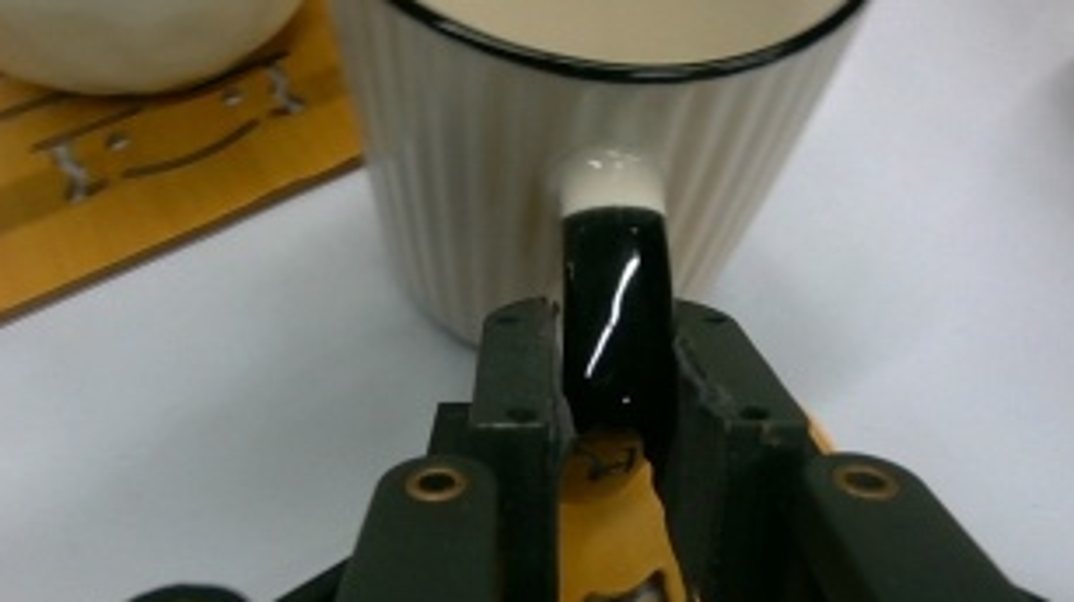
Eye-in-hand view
To sit in the horizontal centre of the image, should the wooden coaster near x=43, y=183 move right or left?
A. left
B. right
B. right
If the gripper fingers can only open to 3 centimeters, is the mug handle too wide to fit between them?
A. No
B. Yes
A. No
The wooden coaster near x=43, y=183 doesn't move. Which direction in the frame, up or down, does the white ribbed mug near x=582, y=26 have to travel to reach it?
A. down
B. up
A. down
The wooden coaster near x=43, y=183 is fixed in place; which horizontal direction should the white ribbed mug be shifted to reach it?
A. left
B. right
A. left
In the picture, would the wooden coaster near x=43, y=183 be moved right or left to get to the mug handle?
A. left
B. right
B. right
